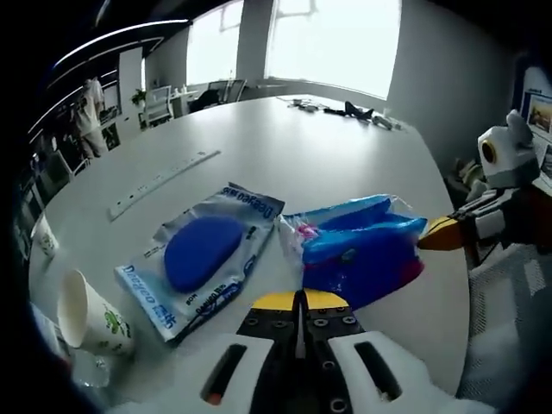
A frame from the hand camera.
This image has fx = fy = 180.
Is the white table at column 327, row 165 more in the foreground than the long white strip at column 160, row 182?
No
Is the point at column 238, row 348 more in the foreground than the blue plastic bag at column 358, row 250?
Yes
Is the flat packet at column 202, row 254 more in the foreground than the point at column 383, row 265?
No
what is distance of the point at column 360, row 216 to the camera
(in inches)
6.2
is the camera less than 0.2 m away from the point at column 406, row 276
Yes
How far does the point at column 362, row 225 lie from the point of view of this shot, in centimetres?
15.6
